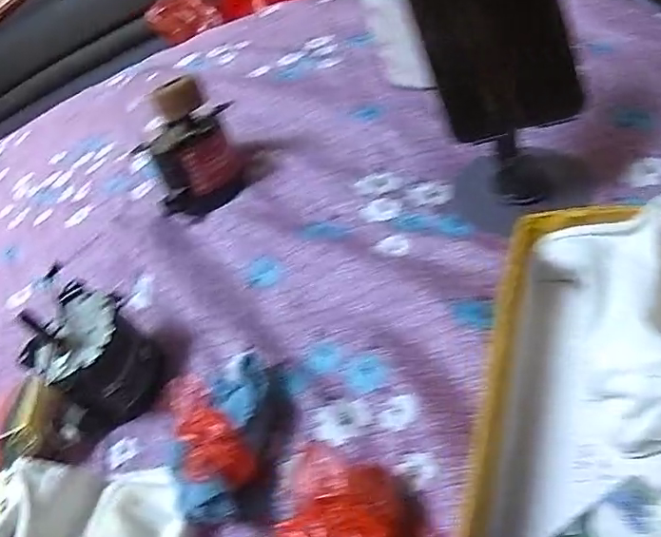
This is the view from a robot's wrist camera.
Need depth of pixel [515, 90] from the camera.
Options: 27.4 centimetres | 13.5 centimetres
27.4 centimetres

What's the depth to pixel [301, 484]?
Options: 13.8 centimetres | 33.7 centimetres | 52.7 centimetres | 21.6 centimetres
21.6 centimetres

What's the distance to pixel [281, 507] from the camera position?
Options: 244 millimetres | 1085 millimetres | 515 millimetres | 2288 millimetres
244 millimetres

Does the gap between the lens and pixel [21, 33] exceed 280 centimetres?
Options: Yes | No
No

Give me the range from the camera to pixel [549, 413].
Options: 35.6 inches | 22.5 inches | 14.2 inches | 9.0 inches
9.0 inches

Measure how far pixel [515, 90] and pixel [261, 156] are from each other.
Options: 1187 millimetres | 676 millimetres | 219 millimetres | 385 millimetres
219 millimetres

